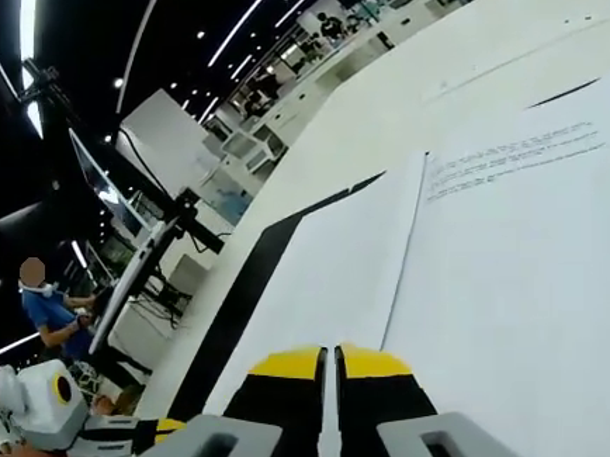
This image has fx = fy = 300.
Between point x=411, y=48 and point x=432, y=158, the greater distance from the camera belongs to point x=411, y=48.
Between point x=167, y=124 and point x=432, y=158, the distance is 4.89 m.
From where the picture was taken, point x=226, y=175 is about 3.94 m away.
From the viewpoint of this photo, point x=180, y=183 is 4.32 m away.
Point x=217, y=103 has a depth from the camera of 5.05 m.
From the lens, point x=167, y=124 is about 4.22 m away.
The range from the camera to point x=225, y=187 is 4.09 m.
